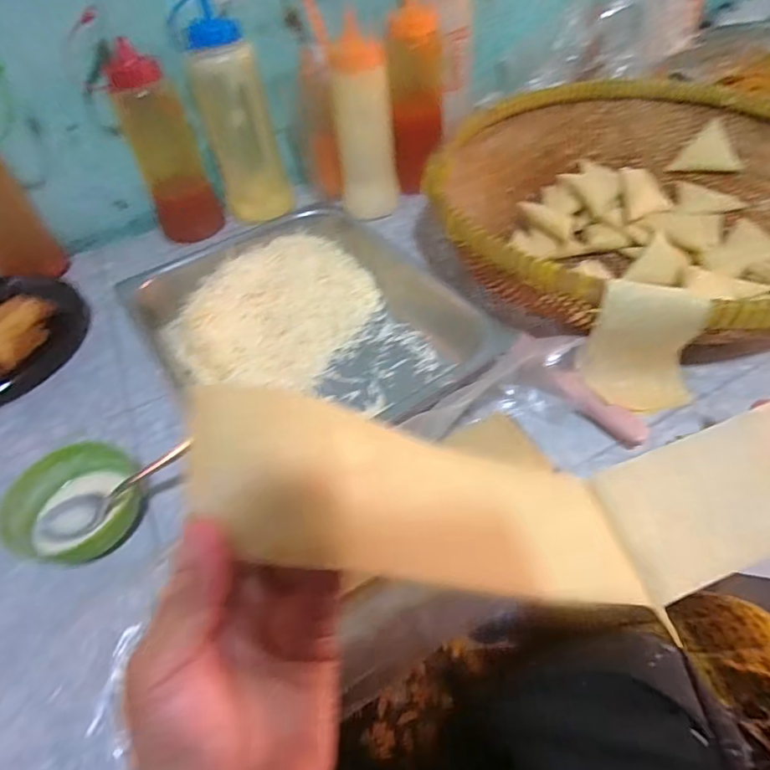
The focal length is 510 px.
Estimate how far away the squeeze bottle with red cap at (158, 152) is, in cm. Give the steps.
Edges: (119, 37), (202, 240)
Actual size ≈ 27.6 cm
Size in the image = sqrt((202 - 119)^2 + (240 - 37)^2) = 219 px
Depth = focal length * actual size / size in the image = 510 * 27.6 / 219 = 64.3 cm
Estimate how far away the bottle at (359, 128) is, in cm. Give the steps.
Edges: (350, 13), (373, 219)
Actual size ≈ 25.8 cm
Size in the image = sqrt((373 - 350)^2 + (219 - 13)^2) = 207 px
Depth = focal length * actual size / size in the image = 510 * 25.8 / 207 = 63.6 cm
